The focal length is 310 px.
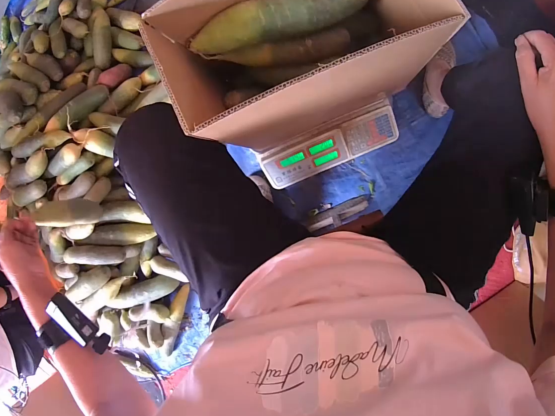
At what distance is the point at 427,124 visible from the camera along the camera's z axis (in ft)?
2.250

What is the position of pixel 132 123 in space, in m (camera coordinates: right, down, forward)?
(-0.209, -0.126, 0.398)

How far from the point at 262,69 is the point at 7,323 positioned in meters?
1.053

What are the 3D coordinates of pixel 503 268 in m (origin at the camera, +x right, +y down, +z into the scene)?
(0.679, 0.170, 0.718)

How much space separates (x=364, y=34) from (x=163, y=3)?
338 millimetres

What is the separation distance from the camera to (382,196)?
2.374ft

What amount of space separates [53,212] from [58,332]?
0.236 m

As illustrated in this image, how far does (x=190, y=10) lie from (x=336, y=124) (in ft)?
1.267

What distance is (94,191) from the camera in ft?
2.323

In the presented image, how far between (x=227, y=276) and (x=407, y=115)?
0.583 metres

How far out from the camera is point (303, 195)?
75.3 centimetres

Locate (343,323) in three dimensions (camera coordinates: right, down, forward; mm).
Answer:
(53, 91, 228)

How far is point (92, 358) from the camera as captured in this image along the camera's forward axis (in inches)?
11.61

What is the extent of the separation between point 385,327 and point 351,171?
54.5 centimetres

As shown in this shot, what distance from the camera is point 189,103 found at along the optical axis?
34.5 cm

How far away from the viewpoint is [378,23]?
45.6 cm

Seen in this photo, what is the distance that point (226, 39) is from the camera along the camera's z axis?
1.231 ft

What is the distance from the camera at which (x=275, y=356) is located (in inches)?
8.77
